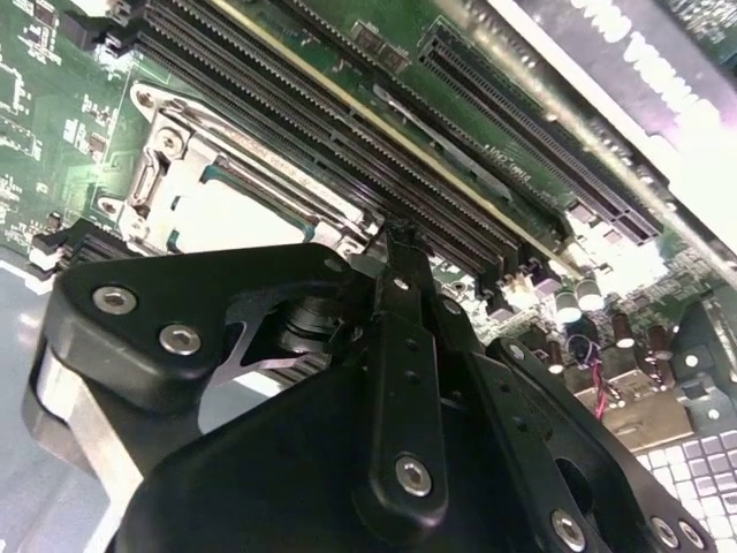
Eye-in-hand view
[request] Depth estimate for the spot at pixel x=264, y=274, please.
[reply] The spot at pixel x=264, y=274 sits about 9.4 cm away.
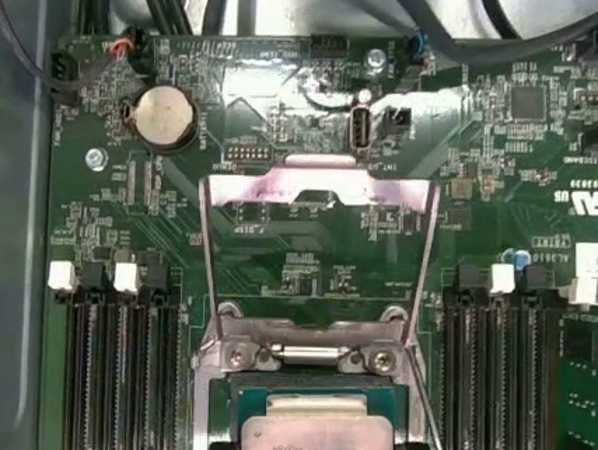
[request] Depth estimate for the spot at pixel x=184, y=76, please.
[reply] The spot at pixel x=184, y=76 sits about 19.2 cm away.
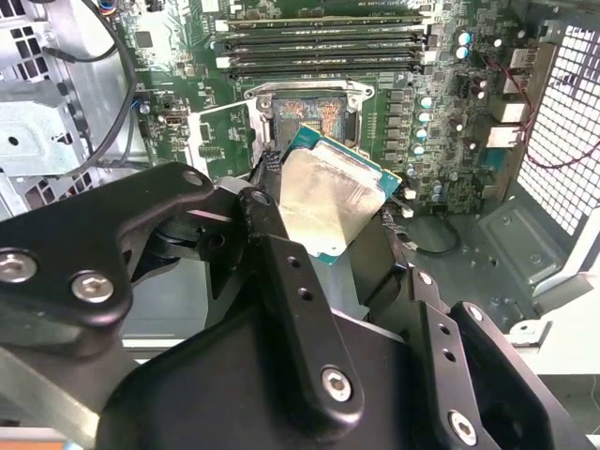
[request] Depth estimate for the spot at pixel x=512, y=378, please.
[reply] The spot at pixel x=512, y=378 sits about 9.0 cm away.
